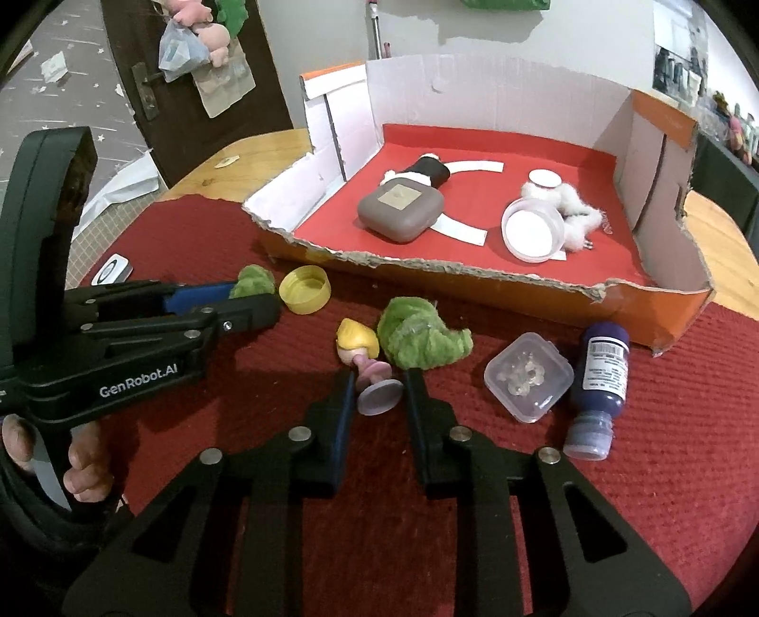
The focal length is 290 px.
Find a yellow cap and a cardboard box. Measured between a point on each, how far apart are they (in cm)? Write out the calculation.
Yellow cap: pixel (304, 290), depth ≈ 17.7 cm
Cardboard box: pixel (597, 125), depth ≈ 17.6 cm
Offset across the image ≈ 29.6 cm
Depth offset = 17.7 − 17.6 = 0.1 cm
Total distance = √(offset across the image² + depth offset²) = √(29.6² + 0.1²) = 29.6 cm
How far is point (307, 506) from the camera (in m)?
0.101
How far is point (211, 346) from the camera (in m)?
0.111
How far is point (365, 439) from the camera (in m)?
0.118
